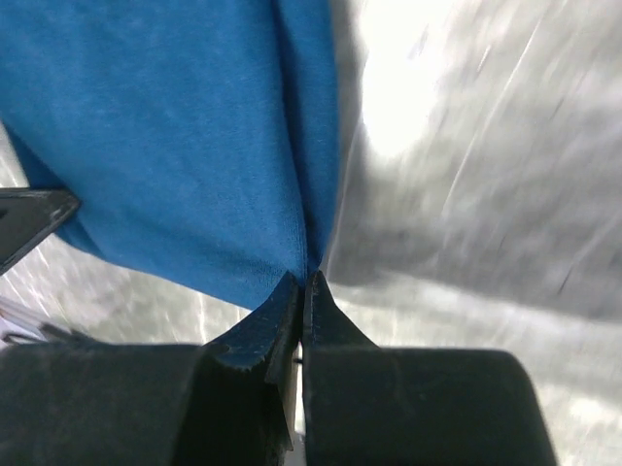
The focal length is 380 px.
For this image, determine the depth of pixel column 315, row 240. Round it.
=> About 14 centimeters from the camera.
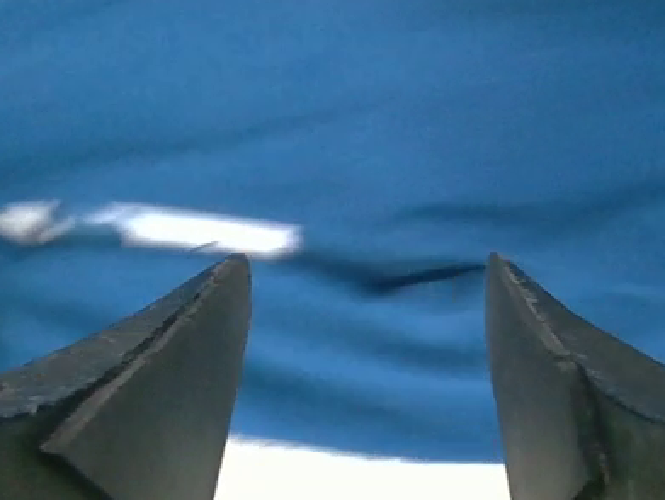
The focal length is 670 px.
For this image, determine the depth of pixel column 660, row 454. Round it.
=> About 5 centimeters from the camera.
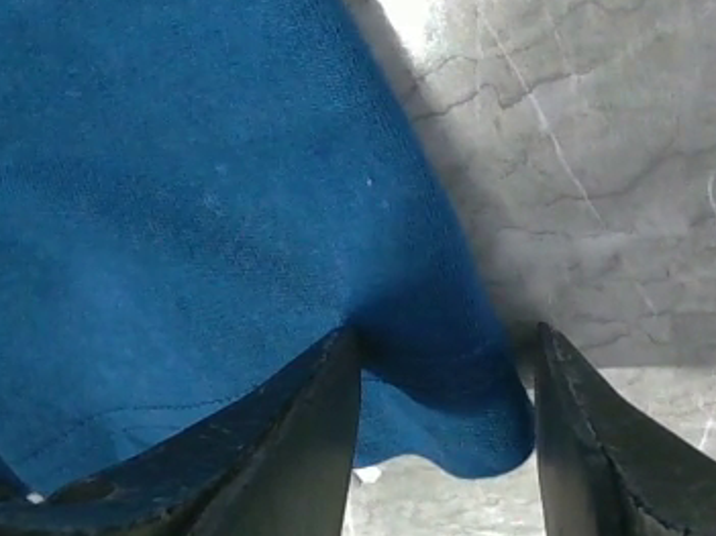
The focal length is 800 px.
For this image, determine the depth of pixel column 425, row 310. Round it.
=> About 14 centimeters from the camera.
